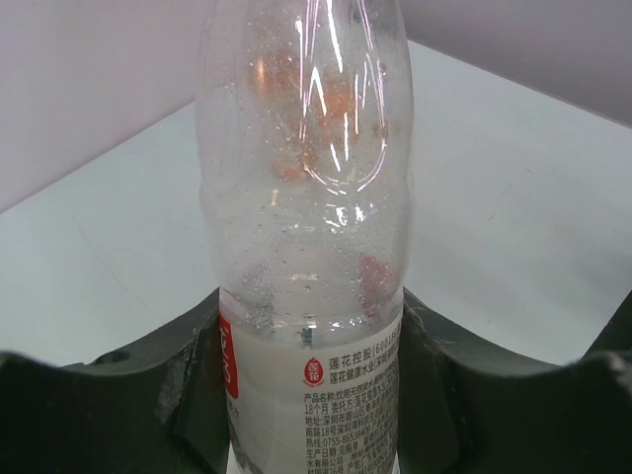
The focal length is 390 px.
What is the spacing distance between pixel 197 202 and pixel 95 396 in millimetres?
546

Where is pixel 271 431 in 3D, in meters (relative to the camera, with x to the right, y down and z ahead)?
(-0.013, 0.050, 0.099)

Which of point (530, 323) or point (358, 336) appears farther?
point (530, 323)

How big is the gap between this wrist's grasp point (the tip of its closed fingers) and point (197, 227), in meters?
0.43

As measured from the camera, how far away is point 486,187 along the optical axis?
524 mm

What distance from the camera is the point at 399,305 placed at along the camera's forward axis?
117 millimetres

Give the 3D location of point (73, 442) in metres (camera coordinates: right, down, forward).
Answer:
(-0.031, 0.026, 0.049)

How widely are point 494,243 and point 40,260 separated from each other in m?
0.61

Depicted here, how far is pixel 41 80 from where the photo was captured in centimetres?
54.1

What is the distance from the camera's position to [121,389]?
54mm

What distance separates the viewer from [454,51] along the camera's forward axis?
760 millimetres

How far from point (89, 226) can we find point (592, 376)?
64.2 cm

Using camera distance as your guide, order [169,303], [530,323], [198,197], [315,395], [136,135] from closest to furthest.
[315,395] < [530,323] < [169,303] < [198,197] < [136,135]

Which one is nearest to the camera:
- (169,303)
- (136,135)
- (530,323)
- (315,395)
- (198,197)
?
(315,395)

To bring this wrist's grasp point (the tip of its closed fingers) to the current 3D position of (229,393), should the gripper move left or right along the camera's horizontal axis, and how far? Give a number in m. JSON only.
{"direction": "left", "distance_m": 0.023}

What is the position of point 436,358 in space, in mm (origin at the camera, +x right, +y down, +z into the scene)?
(25, 26, 83)

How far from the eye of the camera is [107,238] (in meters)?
0.55

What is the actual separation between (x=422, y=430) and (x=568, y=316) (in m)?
0.40

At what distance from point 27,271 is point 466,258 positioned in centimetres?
58.8

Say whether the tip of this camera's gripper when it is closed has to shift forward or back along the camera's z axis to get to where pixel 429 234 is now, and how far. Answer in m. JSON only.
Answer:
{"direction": "forward", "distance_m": 0.340}

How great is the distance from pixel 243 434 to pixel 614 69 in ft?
2.42

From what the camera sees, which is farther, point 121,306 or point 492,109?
point 492,109

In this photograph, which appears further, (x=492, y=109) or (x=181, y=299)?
(x=492, y=109)

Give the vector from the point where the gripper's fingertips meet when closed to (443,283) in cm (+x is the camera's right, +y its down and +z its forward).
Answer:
(14.7, 3.3, 29.9)

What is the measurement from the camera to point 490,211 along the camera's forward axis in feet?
1.64

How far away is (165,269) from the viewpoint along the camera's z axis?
50.6 centimetres

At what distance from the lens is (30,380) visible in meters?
0.04
